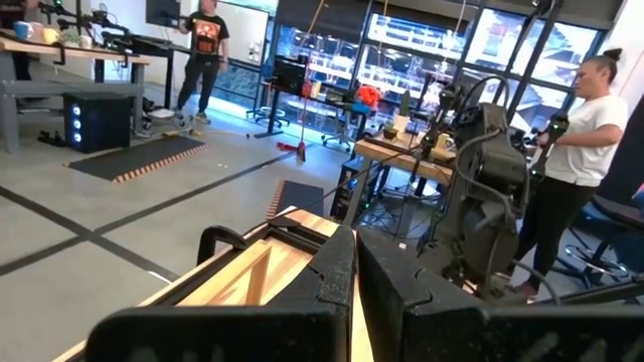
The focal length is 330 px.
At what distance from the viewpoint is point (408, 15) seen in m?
4.33

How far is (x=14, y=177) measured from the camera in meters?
2.40

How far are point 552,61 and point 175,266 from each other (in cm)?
472.3

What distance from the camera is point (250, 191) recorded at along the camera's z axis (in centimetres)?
311.9

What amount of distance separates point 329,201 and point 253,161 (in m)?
1.22

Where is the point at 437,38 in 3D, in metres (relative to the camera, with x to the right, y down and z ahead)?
(1.488, -1.931, 4.290)

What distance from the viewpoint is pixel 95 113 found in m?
3.02

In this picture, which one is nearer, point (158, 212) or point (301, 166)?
point (158, 212)

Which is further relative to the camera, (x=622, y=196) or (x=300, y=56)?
(x=300, y=56)

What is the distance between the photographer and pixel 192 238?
7.266 ft

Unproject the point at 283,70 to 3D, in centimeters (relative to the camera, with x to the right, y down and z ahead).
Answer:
(-59.2, -160.9, 461.2)

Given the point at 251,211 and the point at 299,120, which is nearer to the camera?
the point at 251,211

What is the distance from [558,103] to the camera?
164.64 inches

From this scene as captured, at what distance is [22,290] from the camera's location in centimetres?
151.5

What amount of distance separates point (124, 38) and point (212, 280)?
157.76 inches

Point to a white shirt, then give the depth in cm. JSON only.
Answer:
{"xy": [581, 162], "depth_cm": 195.5}

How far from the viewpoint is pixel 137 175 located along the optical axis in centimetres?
290.9

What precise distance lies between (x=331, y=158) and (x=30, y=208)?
3.43 meters
